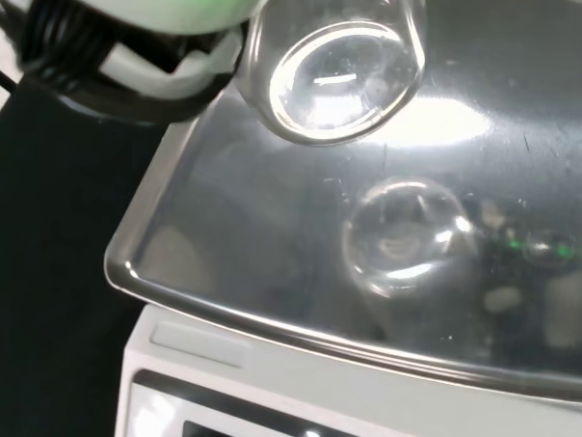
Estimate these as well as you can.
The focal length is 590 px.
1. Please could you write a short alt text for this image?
A clear container on a shiny metal surface above a white device.
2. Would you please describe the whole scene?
A shiny, silver metal surface with rounded corners sits above a white device that looks like a weighing scale. A clear, rounded container is near the top, and bright reflections show on the metal. Part of a white and black gripper is visible at the upper left, and the area on the left is black.
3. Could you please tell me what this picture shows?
It shows a shiny metal tray-like surface above a white device, with a clear, rounded object on the metal and part of a white and black gripper at the upper left.
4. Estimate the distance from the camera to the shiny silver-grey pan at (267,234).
about 7.7 inches
